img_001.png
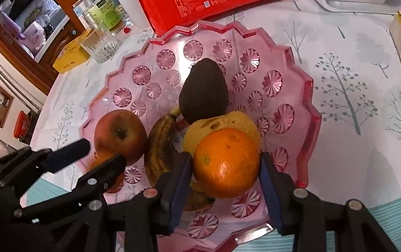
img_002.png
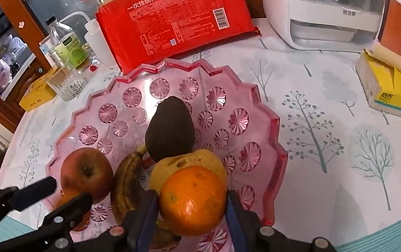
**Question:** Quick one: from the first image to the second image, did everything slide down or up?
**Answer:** down

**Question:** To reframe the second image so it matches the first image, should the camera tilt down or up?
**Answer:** down

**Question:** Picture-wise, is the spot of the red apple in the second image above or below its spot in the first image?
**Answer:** below

